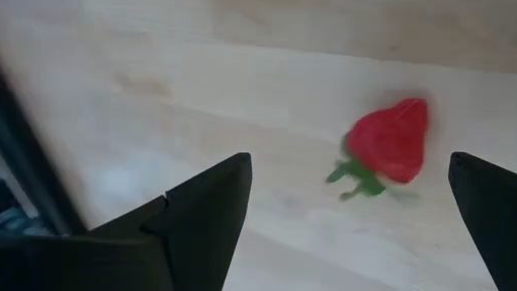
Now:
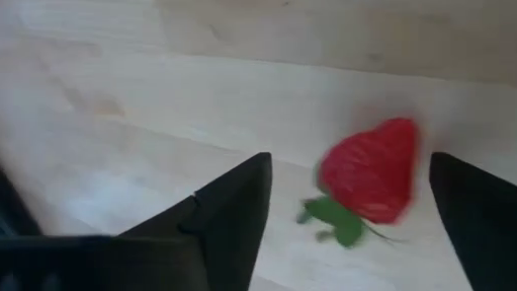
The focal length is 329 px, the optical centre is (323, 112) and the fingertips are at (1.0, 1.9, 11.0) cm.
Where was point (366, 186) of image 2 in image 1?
[386, 150]
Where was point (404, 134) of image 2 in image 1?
[417, 111]
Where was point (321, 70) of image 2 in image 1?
[347, 58]
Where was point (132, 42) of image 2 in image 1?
[182, 31]
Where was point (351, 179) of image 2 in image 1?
[373, 145]
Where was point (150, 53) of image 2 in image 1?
[197, 41]
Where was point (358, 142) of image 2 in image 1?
[378, 117]
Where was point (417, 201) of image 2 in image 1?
[427, 164]
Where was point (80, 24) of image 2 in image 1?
[137, 16]
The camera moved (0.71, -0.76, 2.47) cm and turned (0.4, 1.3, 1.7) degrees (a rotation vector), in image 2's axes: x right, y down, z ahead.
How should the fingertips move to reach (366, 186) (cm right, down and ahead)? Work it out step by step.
Same point in image 1: (386, 150)
Lens distortion: small
Corrected for the turn = (386, 150) rotated by (-0.4, -1.3, -1.7) degrees = (379, 150)
Disparity in y = 150 - 186 = -36 px
Pixels from centre = 150 - 112 = 38 px
Depth = (focal length × move down - pixels from centre × move ahead) / disparity = (329 × (-0.76) - 38 × 2.47) / (-36) = (-250.04 - 93.86) / (-36) = -343.9 / (-36) = 9.6 cm
Right of the camera = (x - centre x) × depth / focal length = (366 - 323) × 9.6 / 329 = 1.3 cm
Down from the camera = (y - centre y) × depth / focal length = (186 - 112) × 9.6 / 329 = 2.2 cm
Offset = (right, down, depth) - fingertips = (1.3, 2.2, 9.6) - (1.0, 1.9, 11.0) = (0.3, 0.3, -1.4) cm
Between the fingers? yes
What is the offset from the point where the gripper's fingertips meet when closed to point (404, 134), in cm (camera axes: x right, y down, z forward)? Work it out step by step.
Same point in image 1: (417, 111)
Lens distortion: small
Corrected for the turn = (417, 111) rotated by (-0.4, -1.3, -1.7) degrees = (409, 111)
Disparity in y = 111 - 134 = -23 px
Pixels from centre = 111 - 112 = -1 px
Depth = (focal length × move down - pixels from centre × move ahead) / disparity = (329 × (-0.76) - (-1) × 2.47) / (-23) = (-250.04 - (-2.47)) / (-23) = -247.57 / (-23) = 10.8 cm
Right of the camera = (x - centre x) × depth / focal length = (404 - 323) × 10.8 / 329 = 2.7 cm
Down from the camera = (y - centre y) × depth / focal length = (134 - 112) × 10.8 / 329 = 0.7 cm
Offset = (right, down, depth) - fingertips = (2.7, 0.7, 10.8) - (1.0, 1.9, 11.0) = (1.7, -1.2, -0.2) cm
Between the fingers? maybe
